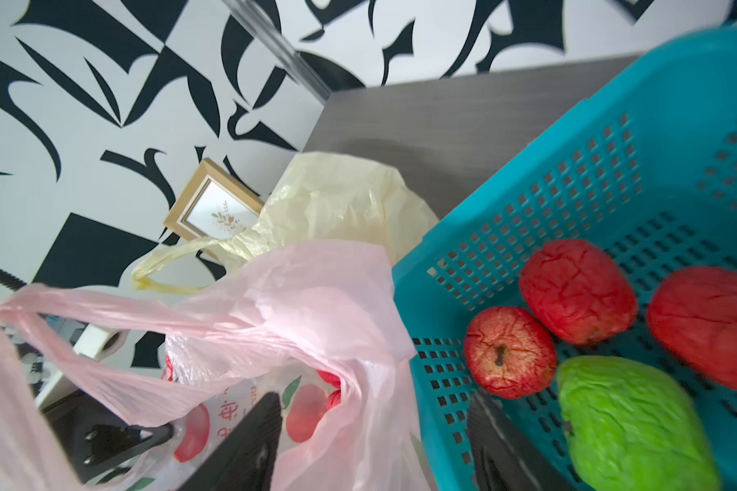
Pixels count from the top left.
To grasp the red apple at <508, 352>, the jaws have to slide right.
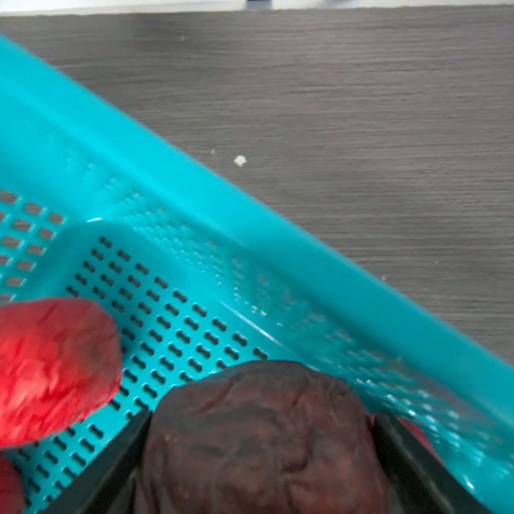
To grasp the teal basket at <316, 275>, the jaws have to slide right.
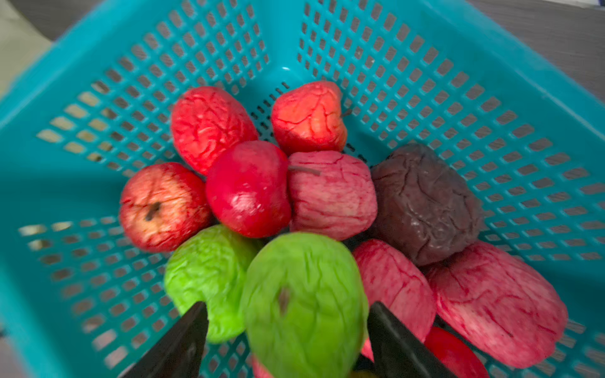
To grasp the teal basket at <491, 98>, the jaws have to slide right.
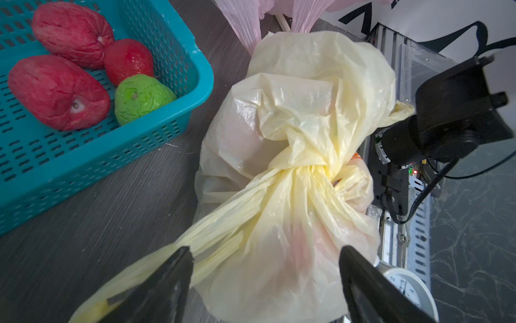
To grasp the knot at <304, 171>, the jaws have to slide right.
